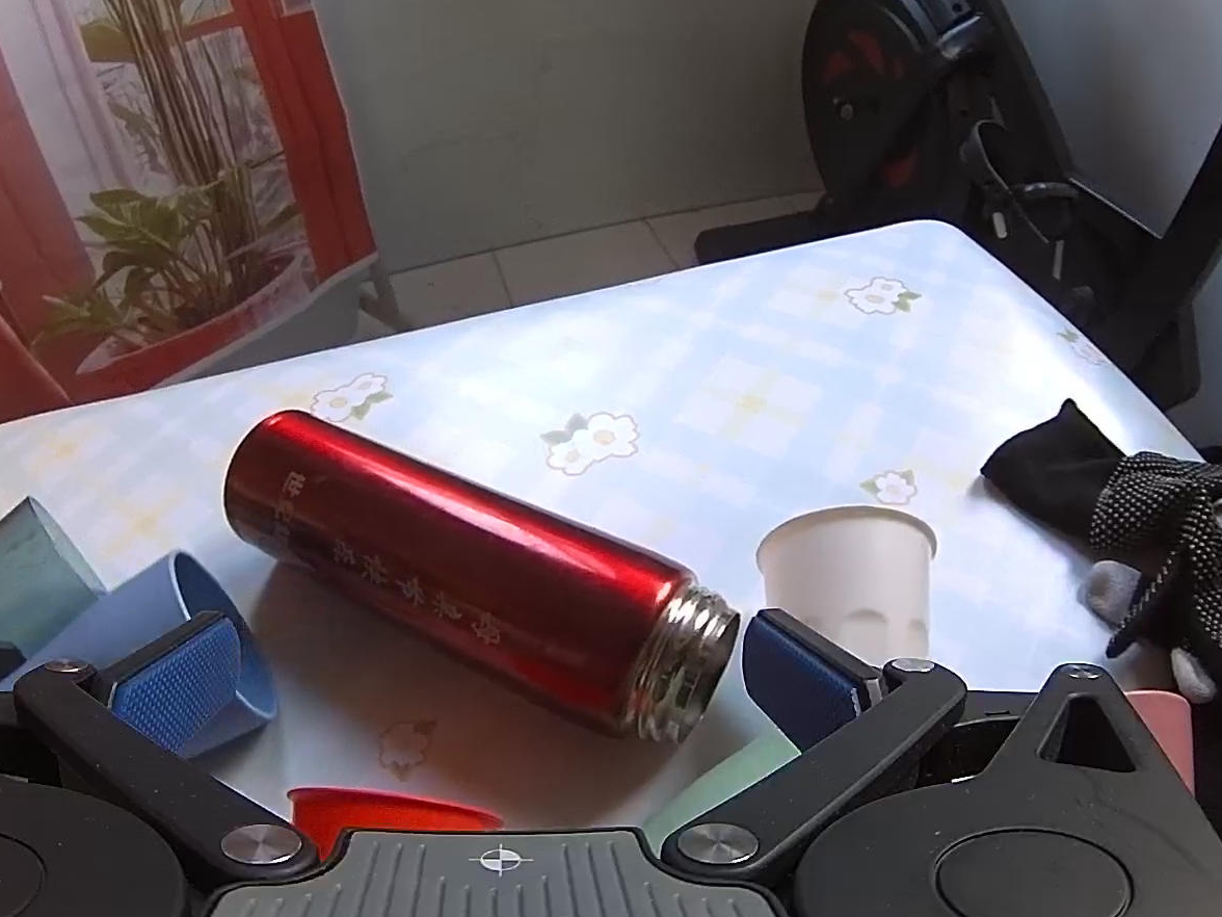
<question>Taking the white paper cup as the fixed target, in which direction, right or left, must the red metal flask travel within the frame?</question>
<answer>right</answer>
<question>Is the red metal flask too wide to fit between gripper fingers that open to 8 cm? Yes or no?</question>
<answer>No</answer>
